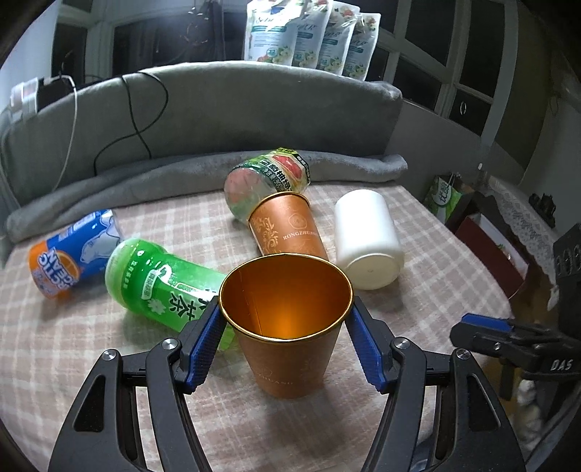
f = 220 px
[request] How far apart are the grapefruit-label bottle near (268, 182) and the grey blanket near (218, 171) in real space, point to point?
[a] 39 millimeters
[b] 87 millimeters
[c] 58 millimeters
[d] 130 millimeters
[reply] [d] 130 millimeters
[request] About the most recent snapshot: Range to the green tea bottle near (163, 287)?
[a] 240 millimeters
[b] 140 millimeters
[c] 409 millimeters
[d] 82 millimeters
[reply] [b] 140 millimeters
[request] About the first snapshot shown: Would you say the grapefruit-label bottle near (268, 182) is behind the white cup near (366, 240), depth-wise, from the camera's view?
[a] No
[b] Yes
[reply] [b] Yes
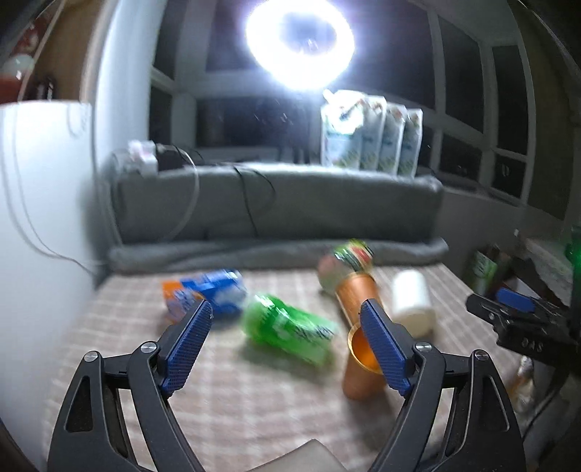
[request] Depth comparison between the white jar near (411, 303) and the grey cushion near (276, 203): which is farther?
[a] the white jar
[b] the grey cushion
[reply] [b] the grey cushion
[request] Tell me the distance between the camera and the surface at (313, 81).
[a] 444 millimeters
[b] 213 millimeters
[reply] [a] 444 millimeters
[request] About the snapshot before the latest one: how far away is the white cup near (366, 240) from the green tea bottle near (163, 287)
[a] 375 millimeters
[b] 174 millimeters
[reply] [b] 174 millimeters
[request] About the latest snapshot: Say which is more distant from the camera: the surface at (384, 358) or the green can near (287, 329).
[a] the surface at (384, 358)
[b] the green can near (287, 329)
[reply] [b] the green can near (287, 329)
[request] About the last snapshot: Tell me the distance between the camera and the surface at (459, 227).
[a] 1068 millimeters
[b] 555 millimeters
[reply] [b] 555 millimeters
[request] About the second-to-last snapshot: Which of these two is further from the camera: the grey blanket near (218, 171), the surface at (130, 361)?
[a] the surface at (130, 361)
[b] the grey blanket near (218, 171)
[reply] [b] the grey blanket near (218, 171)
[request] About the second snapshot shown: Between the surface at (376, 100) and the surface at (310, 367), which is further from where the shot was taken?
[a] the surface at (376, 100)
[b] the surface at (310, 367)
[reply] [a] the surface at (376, 100)
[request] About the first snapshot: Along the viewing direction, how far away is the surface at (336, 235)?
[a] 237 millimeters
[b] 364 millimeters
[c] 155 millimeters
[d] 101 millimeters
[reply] [a] 237 millimeters
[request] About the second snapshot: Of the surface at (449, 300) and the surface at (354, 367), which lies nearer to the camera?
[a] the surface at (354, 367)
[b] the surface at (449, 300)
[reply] [a] the surface at (354, 367)
